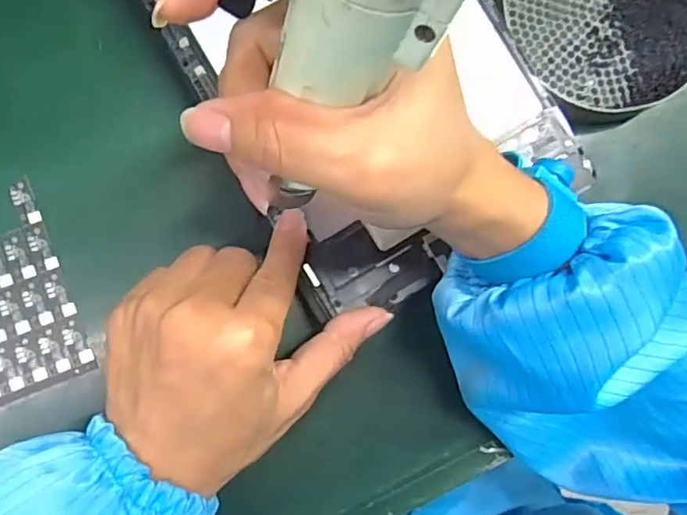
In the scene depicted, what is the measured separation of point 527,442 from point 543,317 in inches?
4.55

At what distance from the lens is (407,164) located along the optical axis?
0.164m

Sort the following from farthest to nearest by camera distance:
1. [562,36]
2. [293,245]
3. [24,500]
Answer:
[562,36] → [293,245] → [24,500]

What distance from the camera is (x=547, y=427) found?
289 mm

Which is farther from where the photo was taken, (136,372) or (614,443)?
(614,443)

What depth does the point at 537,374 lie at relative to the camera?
8.69 inches

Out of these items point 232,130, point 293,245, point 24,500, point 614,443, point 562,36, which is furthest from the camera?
point 562,36

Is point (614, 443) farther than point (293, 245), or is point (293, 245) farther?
point (614, 443)

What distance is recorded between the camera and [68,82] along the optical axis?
290 millimetres

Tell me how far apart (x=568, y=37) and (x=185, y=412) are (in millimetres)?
272

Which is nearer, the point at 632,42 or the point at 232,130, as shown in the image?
the point at 232,130

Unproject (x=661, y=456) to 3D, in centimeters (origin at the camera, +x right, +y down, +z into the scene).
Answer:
(14.4, 9.1, 27.7)

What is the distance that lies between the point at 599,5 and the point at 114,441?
0.323 m

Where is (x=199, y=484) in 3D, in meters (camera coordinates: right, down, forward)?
(-0.060, 0.093, 0.230)

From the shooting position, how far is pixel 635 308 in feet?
0.655

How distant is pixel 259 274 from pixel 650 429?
0.187 m

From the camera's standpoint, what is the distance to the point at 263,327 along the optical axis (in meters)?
0.218

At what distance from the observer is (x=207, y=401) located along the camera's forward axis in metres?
0.214

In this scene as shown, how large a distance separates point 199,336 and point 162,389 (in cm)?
2.7

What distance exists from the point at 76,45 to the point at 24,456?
0.202 metres

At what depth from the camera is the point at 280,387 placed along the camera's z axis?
9.51 inches

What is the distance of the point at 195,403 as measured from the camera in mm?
214

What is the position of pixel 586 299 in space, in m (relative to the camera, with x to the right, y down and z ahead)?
(0.080, 0.014, 0.200)
